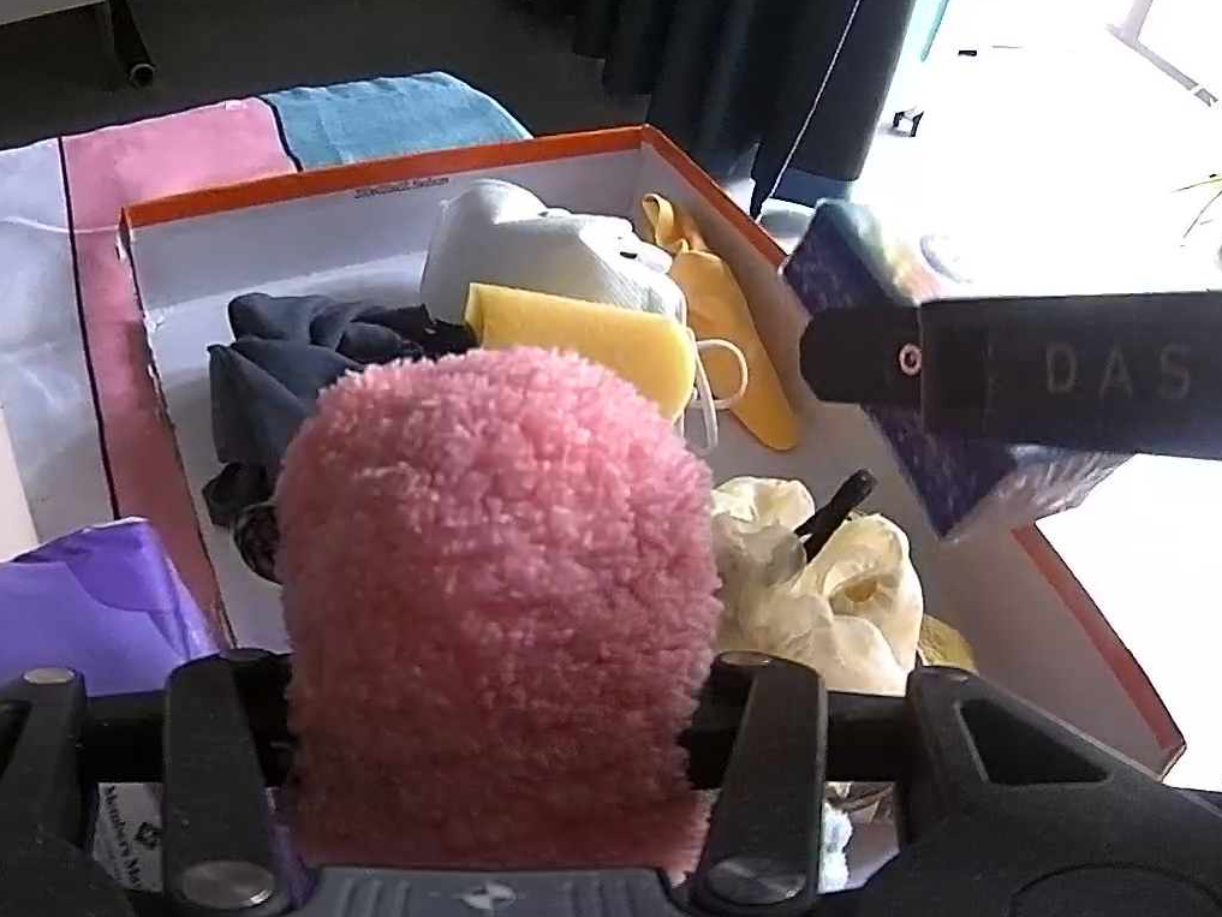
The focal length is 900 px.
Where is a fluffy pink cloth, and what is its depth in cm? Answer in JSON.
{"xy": [494, 590], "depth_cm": 9.2}
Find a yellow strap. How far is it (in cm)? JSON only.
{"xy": [716, 302], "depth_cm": 32.4}
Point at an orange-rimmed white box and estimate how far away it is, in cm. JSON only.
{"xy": [380, 170], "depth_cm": 33.2}
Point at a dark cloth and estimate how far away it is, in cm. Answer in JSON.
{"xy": [284, 362], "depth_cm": 25.9}
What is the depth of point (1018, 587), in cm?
24.0
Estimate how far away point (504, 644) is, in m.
0.091
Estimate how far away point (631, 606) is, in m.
0.095
